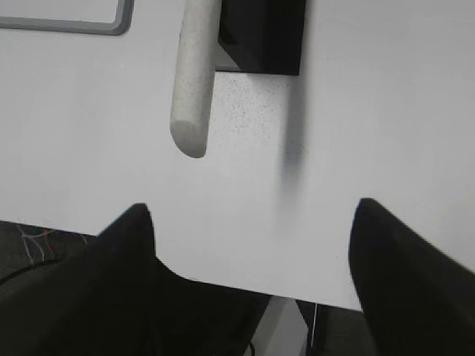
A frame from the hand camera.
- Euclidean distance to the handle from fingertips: 122 millimeters
